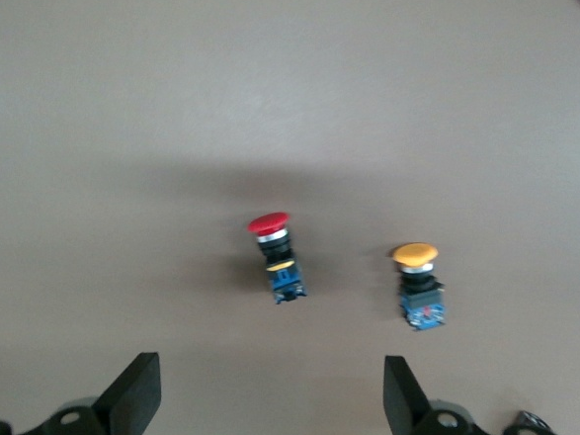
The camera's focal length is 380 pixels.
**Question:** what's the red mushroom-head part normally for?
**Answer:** It's a push button, typically used as a stop or emergency stop on a machine.

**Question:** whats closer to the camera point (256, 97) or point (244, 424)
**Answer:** point (256, 97)

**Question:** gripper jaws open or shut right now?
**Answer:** The jaws are open, with a wide gap between them.

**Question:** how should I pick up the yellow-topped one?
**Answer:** Grip the body gently, don't press the cap.

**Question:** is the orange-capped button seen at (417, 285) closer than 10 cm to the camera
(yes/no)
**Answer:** no

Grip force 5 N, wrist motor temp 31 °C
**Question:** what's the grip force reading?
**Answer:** 5 N

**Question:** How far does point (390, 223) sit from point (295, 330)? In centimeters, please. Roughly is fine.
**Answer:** roughly 14 cm

